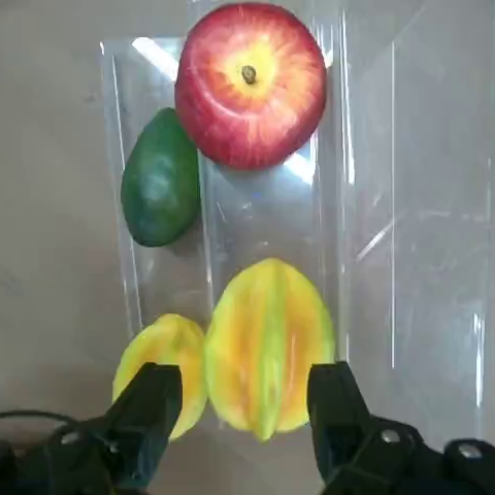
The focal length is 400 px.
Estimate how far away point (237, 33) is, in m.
0.179
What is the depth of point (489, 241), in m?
0.354
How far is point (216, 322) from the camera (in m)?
0.219
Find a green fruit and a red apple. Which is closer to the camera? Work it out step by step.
Green fruit: pixel (158, 190), depth ≈ 26.4 cm
Red apple: pixel (251, 84), depth ≈ 18.2 cm
Depths: 18.2 < 26.4
Closer to the camera: red apple
